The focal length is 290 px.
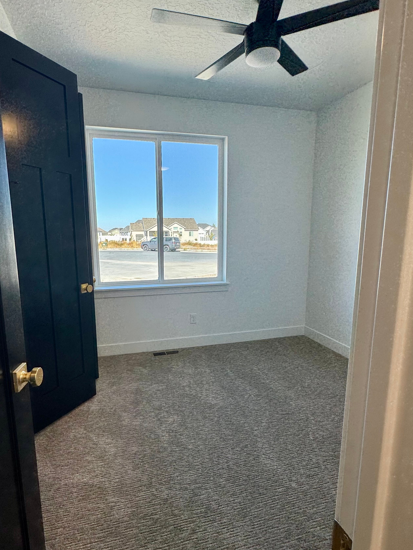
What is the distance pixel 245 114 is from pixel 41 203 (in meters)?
2.51

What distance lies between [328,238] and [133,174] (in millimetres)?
2343

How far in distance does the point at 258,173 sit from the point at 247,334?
6.43 feet

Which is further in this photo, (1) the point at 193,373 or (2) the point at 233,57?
(1) the point at 193,373

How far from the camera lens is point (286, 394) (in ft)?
8.20

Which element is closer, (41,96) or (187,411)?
(41,96)

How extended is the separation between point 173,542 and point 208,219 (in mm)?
2916

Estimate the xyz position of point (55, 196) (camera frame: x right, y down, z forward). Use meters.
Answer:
(-1.04, -0.53, 1.95)

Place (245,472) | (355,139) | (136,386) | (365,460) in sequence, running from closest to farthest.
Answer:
(365,460), (245,472), (136,386), (355,139)

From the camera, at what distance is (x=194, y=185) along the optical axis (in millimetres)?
3394

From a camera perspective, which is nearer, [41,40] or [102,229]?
[41,40]

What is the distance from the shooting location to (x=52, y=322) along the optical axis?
1961 millimetres

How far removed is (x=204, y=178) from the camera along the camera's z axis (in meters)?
3.43

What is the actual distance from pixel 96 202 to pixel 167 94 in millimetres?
1327

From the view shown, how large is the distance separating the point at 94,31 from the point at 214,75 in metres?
0.98

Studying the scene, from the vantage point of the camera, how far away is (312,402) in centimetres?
239

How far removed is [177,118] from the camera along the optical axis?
3.14m

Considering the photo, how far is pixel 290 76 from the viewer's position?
2.70 m

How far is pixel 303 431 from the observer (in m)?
2.03

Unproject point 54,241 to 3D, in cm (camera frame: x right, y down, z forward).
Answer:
(-105, -23, 195)

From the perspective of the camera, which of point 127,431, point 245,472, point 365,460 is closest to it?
point 365,460

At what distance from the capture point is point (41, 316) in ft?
6.12

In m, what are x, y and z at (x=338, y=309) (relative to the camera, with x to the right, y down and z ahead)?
(1.49, 0.40, 3.38)
